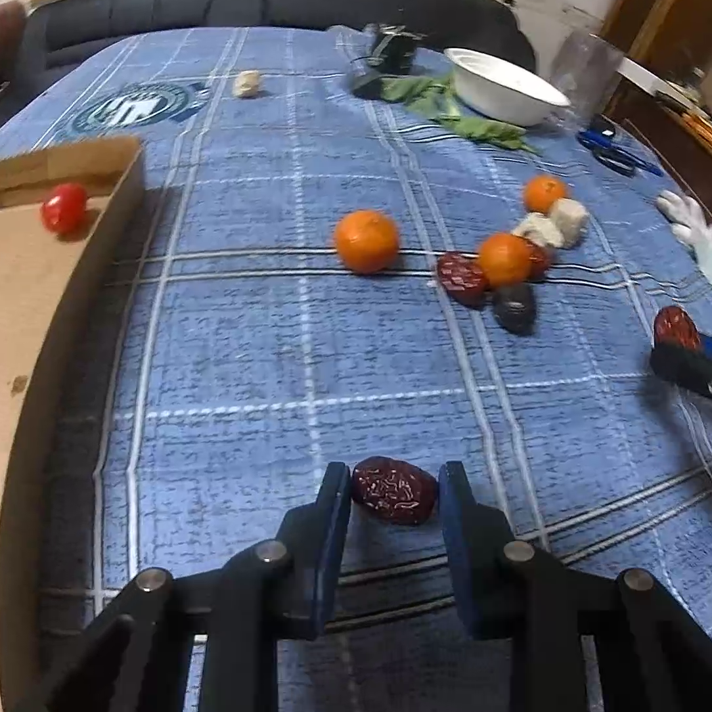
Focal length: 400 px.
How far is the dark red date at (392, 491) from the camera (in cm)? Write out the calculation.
True size ~ 2.0 cm
Edge pixels: (386, 523), (400, 459)
Apparent size = sqrt((400 - 386)**2 + (523 - 459)**2) = 66 px
Depth = focal length * true size / apparent size = 400 * 2.0 / 66 = 12.1 cm
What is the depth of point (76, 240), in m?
0.160
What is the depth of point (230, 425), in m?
0.139
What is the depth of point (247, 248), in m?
0.187
